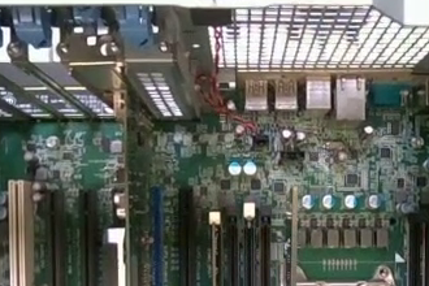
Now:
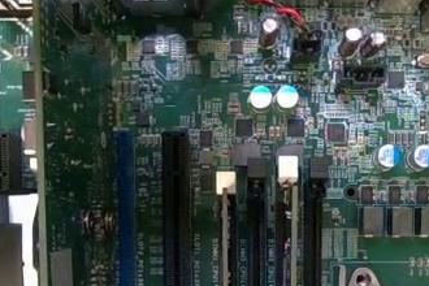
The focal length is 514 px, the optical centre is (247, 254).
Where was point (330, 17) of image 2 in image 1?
[275, 121]
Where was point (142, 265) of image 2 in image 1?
[166, 264]
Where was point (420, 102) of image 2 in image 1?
[328, 169]
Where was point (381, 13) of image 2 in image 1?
[305, 118]
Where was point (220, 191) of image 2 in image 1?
[211, 223]
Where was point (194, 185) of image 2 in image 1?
[197, 217]
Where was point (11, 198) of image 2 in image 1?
[109, 230]
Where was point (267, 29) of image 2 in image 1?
[238, 130]
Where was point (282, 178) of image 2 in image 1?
[246, 215]
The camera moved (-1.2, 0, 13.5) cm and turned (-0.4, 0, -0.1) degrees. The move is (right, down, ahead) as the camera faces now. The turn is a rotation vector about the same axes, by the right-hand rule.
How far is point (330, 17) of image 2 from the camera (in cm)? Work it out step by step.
In image 1: (275, 121)
Lens distortion: small
Without the rotation = (275, 121) rotated by (0.4, 0, 0.1) degrees = (275, 117)
Shift in y = 117 - 17 = 100 px
Pixels from centre = 117 - 254 = -137 px
Depth = (focal length * move down - pixels from centre * move ahead) / shift = (514 * 0 - (-137) * 13.5) / 100 = (0 - (-1849.5)) / 100 = 1849.5 / 100 = 18.5 cm
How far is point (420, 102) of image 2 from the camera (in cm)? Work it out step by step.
In image 1: (328, 169)
Lens distortion: small
Without the rotation = (328, 169) rotated by (0.4, 0, 0.1) degrees = (328, 165)
Shift in x = 328 - 420 = -92 px
Pixels from centre = 328 - 247 = 81 px
Depth = (focal length * move right - pixels from centre * move ahead) / shift = (514 * (-1.2) - 81 * 13.5) / (-92) = (-616.8 - 1093.5) / (-92) = -1710.3 / (-92) = 18.6 cm
